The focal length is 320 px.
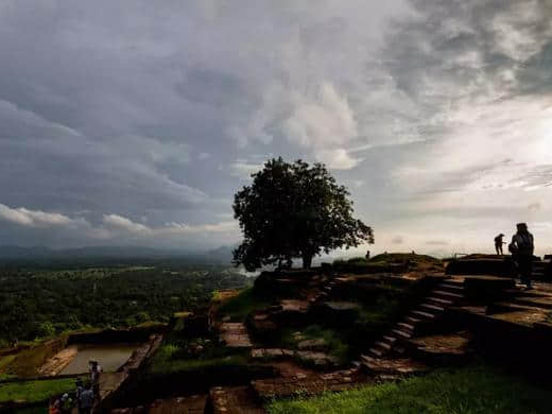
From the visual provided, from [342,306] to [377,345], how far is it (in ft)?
10.5

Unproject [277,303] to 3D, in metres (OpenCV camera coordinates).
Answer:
(0.05, 5.56, 18.67)

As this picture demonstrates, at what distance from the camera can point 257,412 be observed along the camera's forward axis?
6025 millimetres

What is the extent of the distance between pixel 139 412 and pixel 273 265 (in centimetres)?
2182

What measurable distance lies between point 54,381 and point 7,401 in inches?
220

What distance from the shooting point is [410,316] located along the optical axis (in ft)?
39.1

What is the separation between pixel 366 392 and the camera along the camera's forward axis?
6.43 metres

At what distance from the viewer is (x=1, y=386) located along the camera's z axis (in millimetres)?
24312

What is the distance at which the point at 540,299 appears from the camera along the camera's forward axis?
9.44 meters

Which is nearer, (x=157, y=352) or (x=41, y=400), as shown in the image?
(x=157, y=352)

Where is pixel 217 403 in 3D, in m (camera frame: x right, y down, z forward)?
(-1.20, 3.98, 6.46)

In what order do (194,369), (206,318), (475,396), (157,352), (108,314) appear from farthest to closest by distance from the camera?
(108,314) > (206,318) > (157,352) > (194,369) > (475,396)

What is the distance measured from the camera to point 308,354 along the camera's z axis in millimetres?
11176

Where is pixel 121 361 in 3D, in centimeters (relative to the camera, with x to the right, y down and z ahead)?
(-1661, 1664, 3378)

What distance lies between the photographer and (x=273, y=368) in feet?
33.6

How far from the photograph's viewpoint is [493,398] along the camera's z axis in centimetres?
579

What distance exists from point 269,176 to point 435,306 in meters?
19.5

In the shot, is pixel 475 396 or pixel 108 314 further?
pixel 108 314

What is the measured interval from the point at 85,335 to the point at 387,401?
1915 inches

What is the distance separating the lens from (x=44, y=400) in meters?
20.1

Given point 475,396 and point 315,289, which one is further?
point 315,289

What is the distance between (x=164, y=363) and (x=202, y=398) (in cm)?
257

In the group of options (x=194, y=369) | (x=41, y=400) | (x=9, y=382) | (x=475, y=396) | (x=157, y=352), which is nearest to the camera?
(x=475, y=396)
